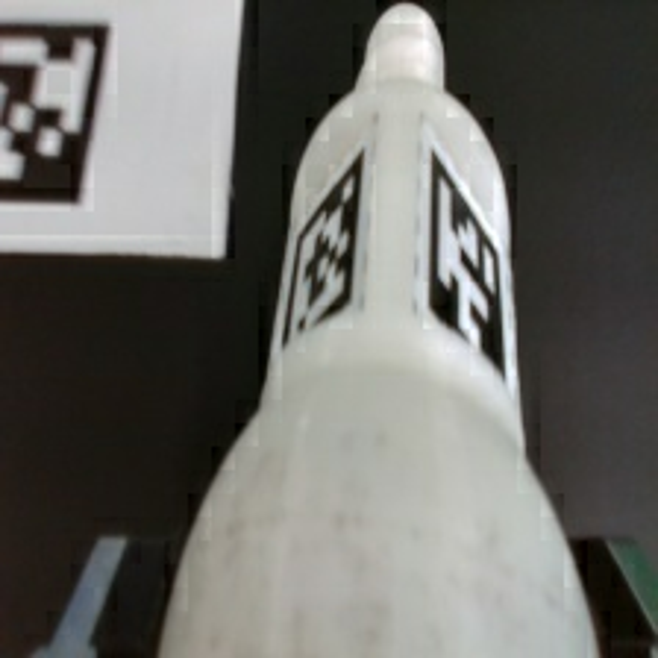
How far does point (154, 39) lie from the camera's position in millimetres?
164

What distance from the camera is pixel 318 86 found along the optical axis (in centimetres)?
15.7

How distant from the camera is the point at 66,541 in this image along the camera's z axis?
119 mm

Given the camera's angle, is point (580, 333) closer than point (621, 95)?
Yes

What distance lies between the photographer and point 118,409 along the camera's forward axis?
12.8cm

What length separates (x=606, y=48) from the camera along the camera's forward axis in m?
0.160

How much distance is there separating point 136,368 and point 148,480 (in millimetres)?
19

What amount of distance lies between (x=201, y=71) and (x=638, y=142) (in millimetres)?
145

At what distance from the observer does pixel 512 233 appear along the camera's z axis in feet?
0.463

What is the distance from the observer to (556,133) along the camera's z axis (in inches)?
5.93

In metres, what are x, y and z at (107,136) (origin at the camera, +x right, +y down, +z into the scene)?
(-0.074, -0.035, 0.153)

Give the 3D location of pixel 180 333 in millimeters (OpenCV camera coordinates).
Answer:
(-44, 2, 134)

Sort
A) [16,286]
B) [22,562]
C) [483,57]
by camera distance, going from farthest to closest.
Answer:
[483,57] → [16,286] → [22,562]

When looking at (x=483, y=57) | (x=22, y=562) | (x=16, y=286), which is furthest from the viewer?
(x=483, y=57)

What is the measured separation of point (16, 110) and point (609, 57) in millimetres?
201

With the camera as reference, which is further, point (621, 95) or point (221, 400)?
point (621, 95)

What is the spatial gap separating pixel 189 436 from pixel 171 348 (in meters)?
0.016

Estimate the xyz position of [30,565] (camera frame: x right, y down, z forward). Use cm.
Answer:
(-7.7, 3.4, 11.7)

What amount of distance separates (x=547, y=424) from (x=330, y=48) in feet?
0.320

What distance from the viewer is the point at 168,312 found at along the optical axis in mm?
135

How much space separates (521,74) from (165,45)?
12.2 cm

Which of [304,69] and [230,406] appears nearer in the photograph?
[230,406]

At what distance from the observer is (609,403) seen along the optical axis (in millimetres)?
128
